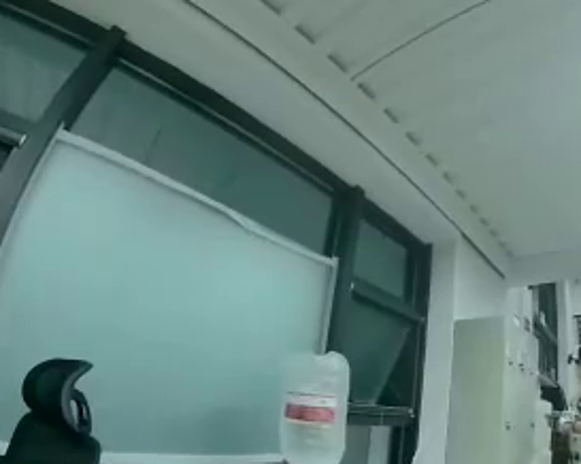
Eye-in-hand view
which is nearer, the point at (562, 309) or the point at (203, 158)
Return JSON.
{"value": "point at (203, 158)"}
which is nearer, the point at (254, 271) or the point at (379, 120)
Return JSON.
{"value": "point at (254, 271)"}
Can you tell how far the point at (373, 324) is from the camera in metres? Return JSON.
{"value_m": 2.15}
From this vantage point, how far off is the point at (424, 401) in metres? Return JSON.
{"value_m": 1.96}
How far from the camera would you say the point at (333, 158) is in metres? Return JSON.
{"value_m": 2.09}
